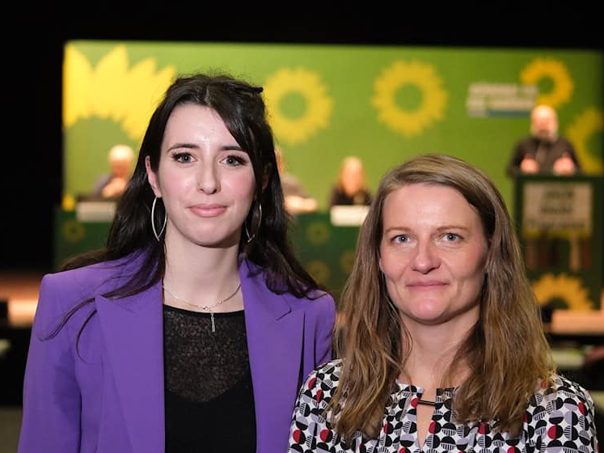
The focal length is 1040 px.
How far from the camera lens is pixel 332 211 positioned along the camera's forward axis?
27.1ft

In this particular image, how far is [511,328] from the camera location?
5.80 feet

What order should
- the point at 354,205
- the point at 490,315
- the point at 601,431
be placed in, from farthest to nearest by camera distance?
the point at 354,205 → the point at 601,431 → the point at 490,315

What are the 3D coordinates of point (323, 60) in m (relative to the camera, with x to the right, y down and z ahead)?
(0.24, -1.82, 11.46)

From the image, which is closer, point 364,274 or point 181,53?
point 364,274

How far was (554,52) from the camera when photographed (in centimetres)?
1125

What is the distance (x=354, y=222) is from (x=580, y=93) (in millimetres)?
4474

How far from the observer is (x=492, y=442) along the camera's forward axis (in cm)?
169

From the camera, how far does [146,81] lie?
11.4 meters

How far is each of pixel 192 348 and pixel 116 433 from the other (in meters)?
0.22

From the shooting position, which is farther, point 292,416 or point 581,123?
point 581,123

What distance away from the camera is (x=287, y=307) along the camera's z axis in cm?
212

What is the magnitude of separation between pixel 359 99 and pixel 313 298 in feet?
31.4

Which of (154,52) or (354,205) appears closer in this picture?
(354,205)

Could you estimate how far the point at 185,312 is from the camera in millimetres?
2071

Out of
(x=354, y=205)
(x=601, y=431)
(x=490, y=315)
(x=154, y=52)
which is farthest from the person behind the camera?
(x=154, y=52)

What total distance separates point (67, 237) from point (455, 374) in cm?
667

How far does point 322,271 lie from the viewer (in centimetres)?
814

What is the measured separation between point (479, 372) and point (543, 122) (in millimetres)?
7605

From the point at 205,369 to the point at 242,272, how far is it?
225 mm

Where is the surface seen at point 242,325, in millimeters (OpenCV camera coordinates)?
(-118, 198, 2096)

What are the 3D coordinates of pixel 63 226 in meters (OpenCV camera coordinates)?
(-1.84, 0.00, 8.12)

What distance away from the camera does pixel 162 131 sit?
2.03m
